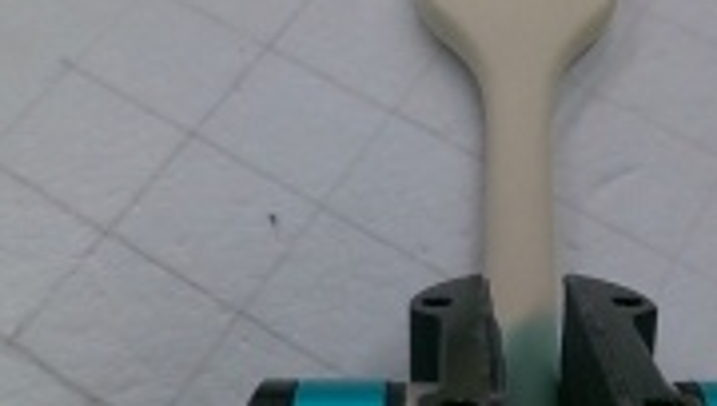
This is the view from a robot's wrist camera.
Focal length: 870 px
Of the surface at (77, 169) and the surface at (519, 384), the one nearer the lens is the surface at (519, 384).
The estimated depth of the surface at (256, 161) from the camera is 13.2 centimeters.
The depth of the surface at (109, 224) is 12.8 centimeters.
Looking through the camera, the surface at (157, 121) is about 13.6 centimeters away.
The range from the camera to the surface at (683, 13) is 14.2 centimeters.
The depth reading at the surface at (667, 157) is 12.8 centimeters.
